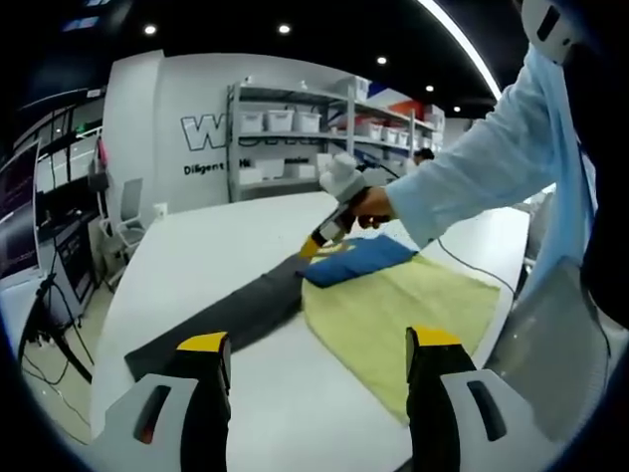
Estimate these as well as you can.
The distance between the lens and the spot at pixel (333, 73) is 2.76 metres.
Comparing how far the spot at pixel (493, 272) and the spot at pixel (172, 108) are from the camera, the farther is the spot at pixel (172, 108).
In this photo, of the spot at pixel (226, 172) and the spot at pixel (468, 151), the one closer to the camera is the spot at pixel (468, 151).
In terms of distance to the camera, between the spot at pixel (311, 340) and the spot at pixel (200, 154) the larger belongs to the spot at pixel (200, 154).
The direct distance between the spot at pixel (493, 272) and the spot at pixel (333, 73) works out to 3.69 metres.
